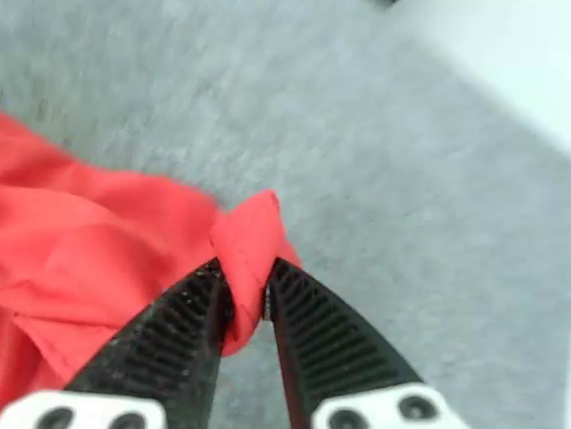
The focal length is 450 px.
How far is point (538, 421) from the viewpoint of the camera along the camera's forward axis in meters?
0.393

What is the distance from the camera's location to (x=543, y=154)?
1.478 ft

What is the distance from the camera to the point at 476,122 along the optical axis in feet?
1.363

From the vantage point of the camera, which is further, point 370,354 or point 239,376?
point 239,376

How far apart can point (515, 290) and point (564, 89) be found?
0.238 m

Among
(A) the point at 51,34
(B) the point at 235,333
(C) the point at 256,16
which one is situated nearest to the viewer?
(B) the point at 235,333

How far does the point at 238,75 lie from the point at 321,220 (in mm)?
120

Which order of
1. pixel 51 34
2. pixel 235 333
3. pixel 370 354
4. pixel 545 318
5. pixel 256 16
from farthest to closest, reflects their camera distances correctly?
pixel 545 318 > pixel 256 16 > pixel 51 34 > pixel 235 333 > pixel 370 354

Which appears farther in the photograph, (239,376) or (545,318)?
(545,318)

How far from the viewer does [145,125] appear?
281mm

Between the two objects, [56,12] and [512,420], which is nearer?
[56,12]

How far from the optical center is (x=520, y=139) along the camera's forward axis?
0.439 meters

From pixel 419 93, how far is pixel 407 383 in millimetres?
346

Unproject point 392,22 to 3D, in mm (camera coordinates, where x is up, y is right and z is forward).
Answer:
(167, 93, 388)

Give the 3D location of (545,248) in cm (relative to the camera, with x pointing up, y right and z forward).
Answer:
(-3.1, 24.5, 43.0)

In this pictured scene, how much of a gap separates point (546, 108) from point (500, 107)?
10.7 cm

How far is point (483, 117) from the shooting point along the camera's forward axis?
420 mm

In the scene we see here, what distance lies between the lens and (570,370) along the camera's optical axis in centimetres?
42.0

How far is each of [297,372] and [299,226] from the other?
228mm

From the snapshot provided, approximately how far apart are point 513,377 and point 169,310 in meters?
0.374

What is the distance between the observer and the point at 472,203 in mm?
398

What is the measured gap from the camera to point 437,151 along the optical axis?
0.389m

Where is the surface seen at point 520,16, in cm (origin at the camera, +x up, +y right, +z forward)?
(24.5, 29.0, 55.4)
